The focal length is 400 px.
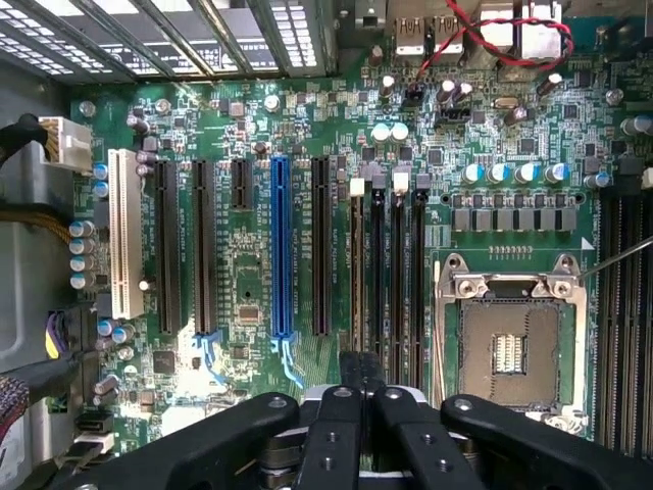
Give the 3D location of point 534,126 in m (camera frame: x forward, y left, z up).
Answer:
(0.198, -0.104, 0.061)

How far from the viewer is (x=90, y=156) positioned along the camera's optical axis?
210mm

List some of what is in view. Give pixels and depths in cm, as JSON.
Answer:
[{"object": "square silver processor socket", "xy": [508, 352], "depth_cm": 20.3}, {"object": "ram", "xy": [356, 276], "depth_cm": 20.3}]

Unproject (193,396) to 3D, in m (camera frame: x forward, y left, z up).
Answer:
(0.215, 0.071, -0.079)

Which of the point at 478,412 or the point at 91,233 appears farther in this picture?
the point at 91,233

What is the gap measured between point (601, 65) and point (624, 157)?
0.047 meters

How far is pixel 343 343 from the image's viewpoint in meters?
0.209

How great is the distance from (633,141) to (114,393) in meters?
0.297

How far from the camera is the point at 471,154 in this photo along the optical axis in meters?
0.200

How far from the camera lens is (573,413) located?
0.202 meters

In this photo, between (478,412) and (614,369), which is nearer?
(478,412)

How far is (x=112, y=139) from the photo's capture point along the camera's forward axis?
0.210 m

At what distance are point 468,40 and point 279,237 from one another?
127mm

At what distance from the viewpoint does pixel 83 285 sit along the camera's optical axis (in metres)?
0.207

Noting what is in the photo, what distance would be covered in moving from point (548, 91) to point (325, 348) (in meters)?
0.168

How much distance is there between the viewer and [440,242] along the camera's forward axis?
0.666 ft

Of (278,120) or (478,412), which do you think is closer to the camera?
(478,412)

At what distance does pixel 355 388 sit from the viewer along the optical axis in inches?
4.68
